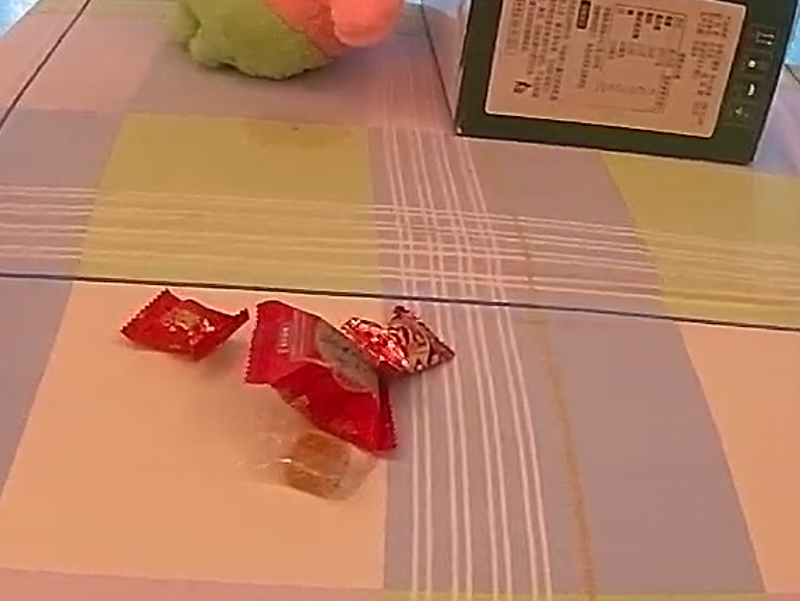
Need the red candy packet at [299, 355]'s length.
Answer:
7cm
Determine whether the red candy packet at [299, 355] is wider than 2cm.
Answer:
Yes
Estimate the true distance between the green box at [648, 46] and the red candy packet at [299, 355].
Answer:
34cm
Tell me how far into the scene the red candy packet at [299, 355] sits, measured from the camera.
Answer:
40cm
